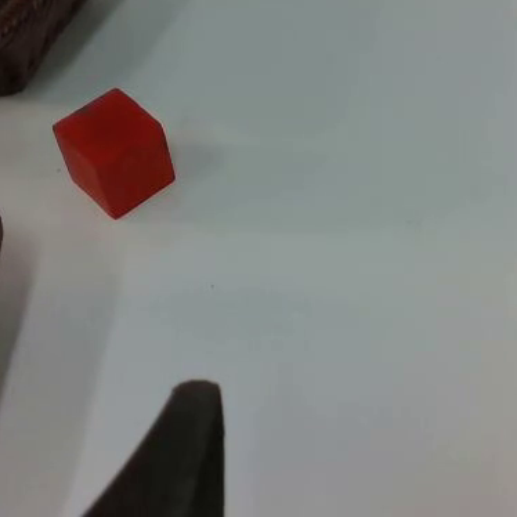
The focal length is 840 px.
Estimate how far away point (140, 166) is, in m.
0.497
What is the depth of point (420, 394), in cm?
41.9
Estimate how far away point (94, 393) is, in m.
0.434
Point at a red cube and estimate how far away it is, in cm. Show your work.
Location: (115, 151)
Endpoints: (85, 106), (147, 198)
Apparent span = sqrt((147 - 85)**2 + (198 - 106)**2) = 111 px
Physical span ~ 6.6 cm
Distance from the camera = focal length * physical span / apparent span = 840 * 6.6 / 111 = 49.9 cm
